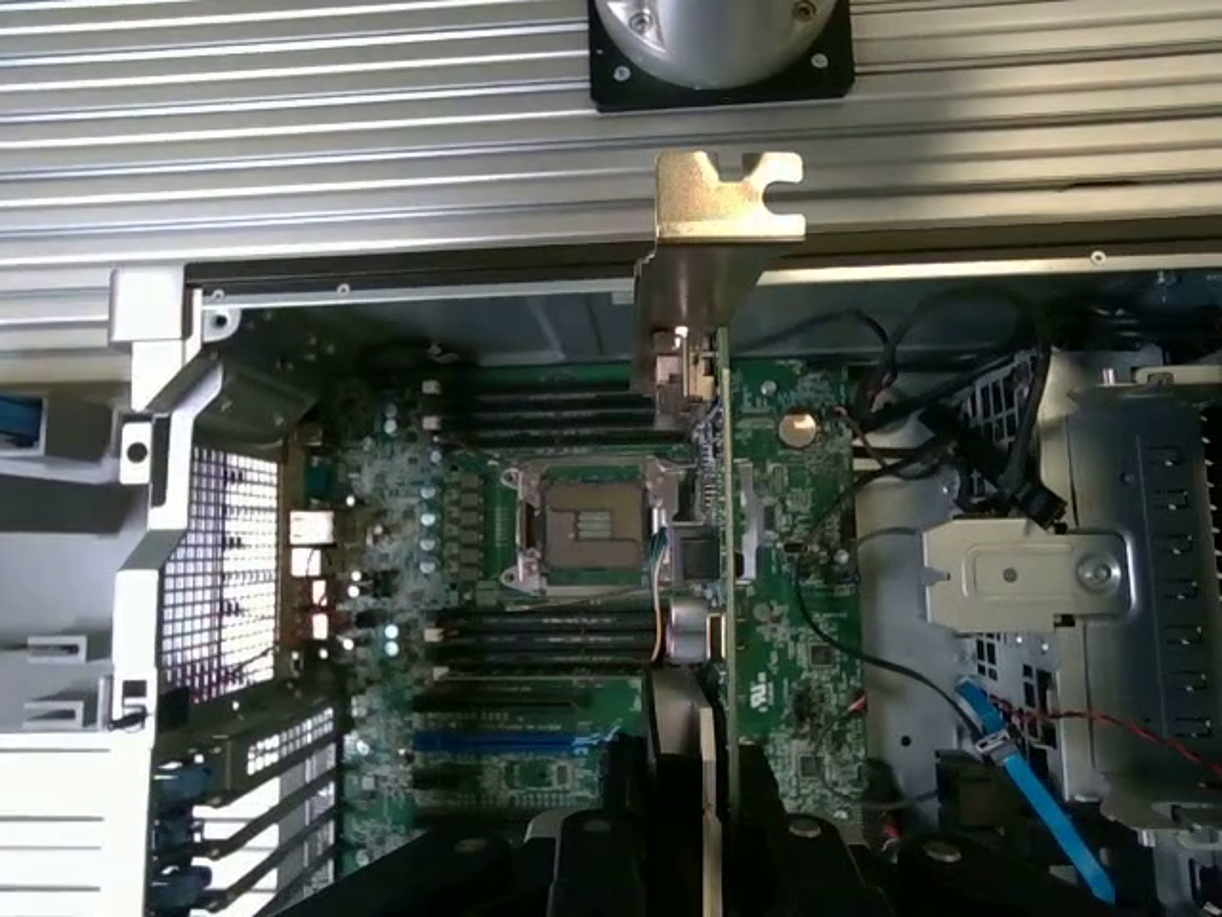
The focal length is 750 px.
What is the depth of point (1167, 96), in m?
0.436
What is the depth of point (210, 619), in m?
0.331
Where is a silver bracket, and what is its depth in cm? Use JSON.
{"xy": [999, 574], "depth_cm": 32.0}
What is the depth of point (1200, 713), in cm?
30.8
